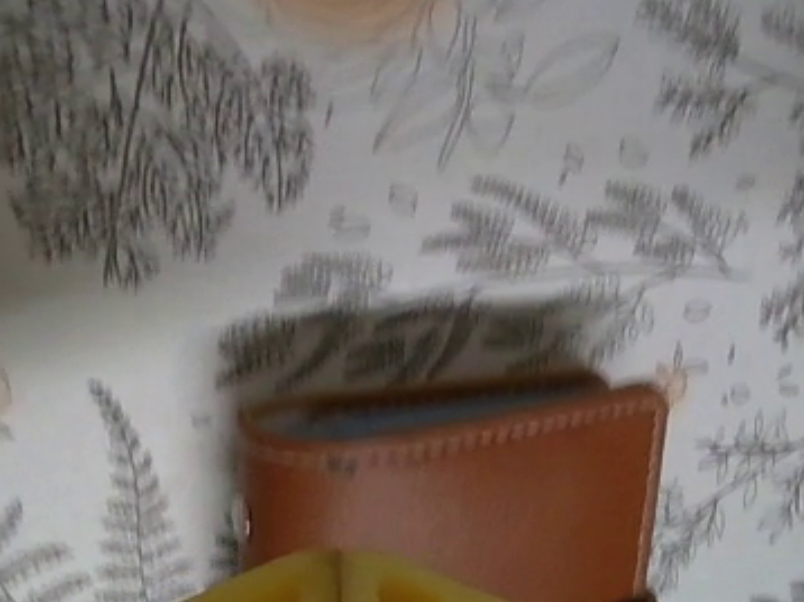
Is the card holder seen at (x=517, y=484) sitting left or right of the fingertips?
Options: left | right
right
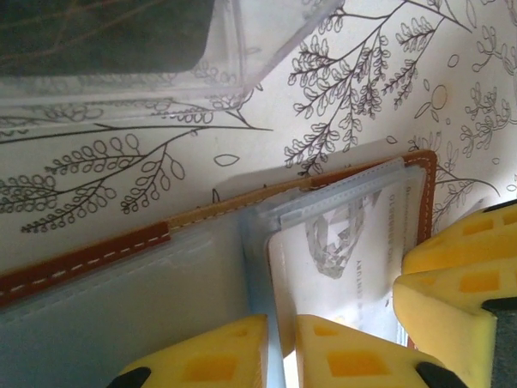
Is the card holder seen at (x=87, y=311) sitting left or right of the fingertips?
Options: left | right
left
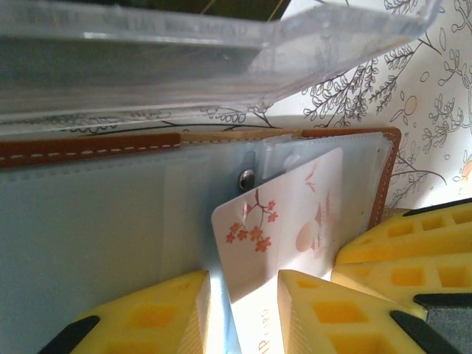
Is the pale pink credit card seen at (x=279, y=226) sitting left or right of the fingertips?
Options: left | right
right
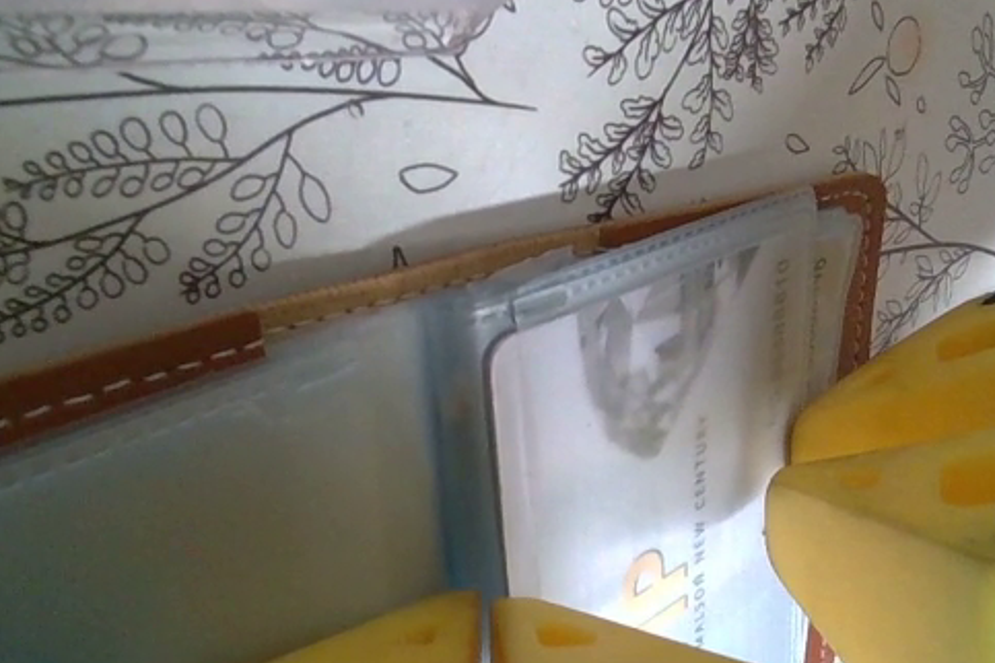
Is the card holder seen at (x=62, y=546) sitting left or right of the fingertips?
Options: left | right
left
